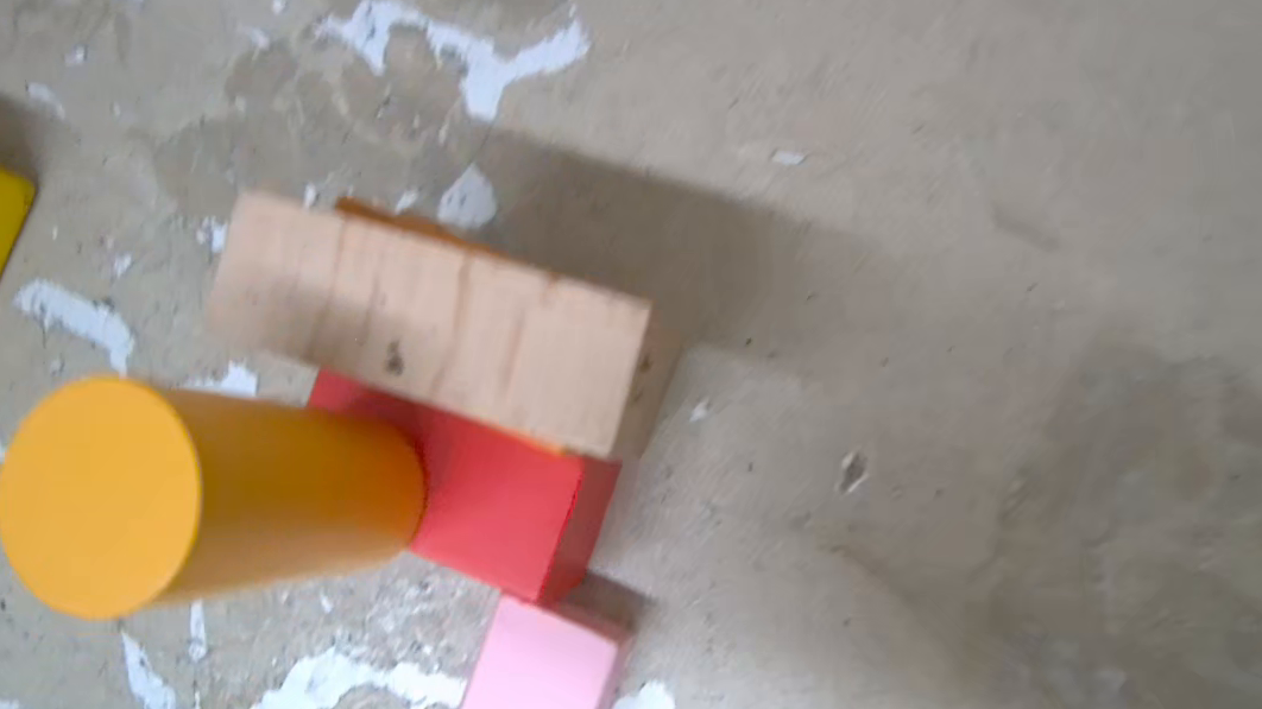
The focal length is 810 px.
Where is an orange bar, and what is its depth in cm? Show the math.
Position in the image: (170, 495)
Opposite edges: (188, 391), (228, 589)
Apparent span = sqrt((228 - 188)^2 + (589 - 391)^2) = 202 px
Real span: about 2.6 cm
Depth = focal length * real span / apparent span = 810 * 2.6 / 202 = 10.4 cm
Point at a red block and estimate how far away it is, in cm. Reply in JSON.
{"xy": [518, 500], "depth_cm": 15.9}
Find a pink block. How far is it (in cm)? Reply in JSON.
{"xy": [542, 683], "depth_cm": 17.3}
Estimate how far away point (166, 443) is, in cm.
10.3
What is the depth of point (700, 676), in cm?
18.4
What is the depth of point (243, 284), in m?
0.14
